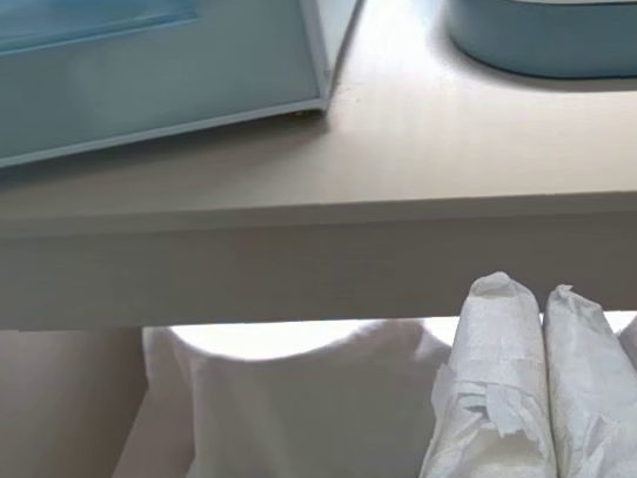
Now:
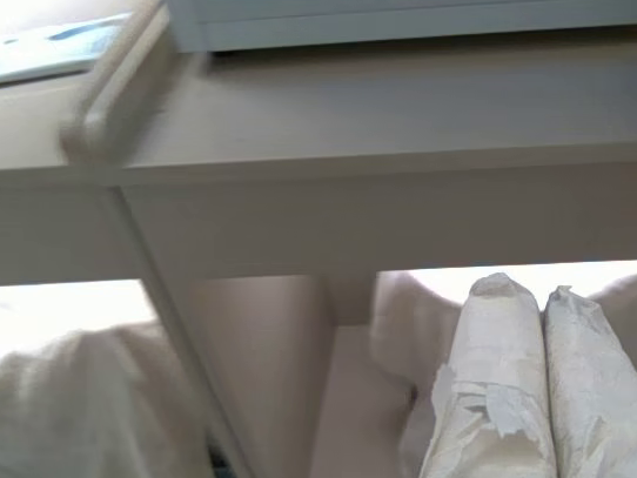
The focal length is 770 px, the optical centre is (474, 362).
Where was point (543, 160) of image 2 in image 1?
[139, 226]
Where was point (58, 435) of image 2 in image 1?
out of view
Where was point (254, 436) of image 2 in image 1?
out of view
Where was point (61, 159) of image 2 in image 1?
out of view
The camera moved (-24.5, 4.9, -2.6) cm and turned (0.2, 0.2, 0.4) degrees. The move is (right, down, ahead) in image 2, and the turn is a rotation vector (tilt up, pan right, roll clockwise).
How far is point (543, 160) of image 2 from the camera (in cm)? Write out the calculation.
Match in image 1: (139, 226)
Lens distortion: small
Corrected for the turn = (139, 226) rotated by (-0.2, -0.2, -0.4) degrees = (135, 231)
Shift in x = 135 - 543 = -408 px
Pixels from centre = 135 - 474 = -339 px
Depth = (focal length * move right - pixels from centre * move ahead) / shift = (770 * (-24.5) - (-339) * (-2.6)) / (-408) = (-18865 - 881.4) / (-408) = -19746.4 / (-408) = 48.4 cm
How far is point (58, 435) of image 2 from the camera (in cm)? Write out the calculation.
Match in image 1: out of view, so can't triangulate
Depth: about 82.6 cm
